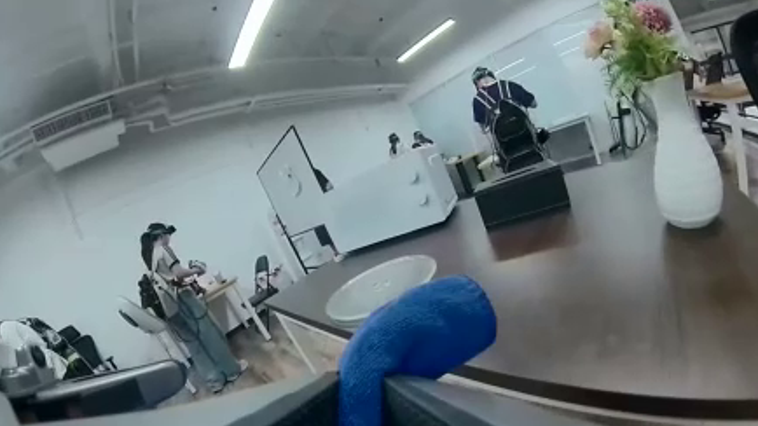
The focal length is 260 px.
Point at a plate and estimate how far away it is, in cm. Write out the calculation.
Location: (381, 288)
Opposite edges: (329, 316), (428, 256)
Span in pixels = sqrt((428 - 329)^2 + (316 - 256)^2) = 116 px
Real span ≈ 25.4 cm
Depth = focal length * real span / span in pixels = 260 * 25.4 / 116 = 56.9 cm
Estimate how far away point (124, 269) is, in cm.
250.5
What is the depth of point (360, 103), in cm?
507.9
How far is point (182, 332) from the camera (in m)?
1.999
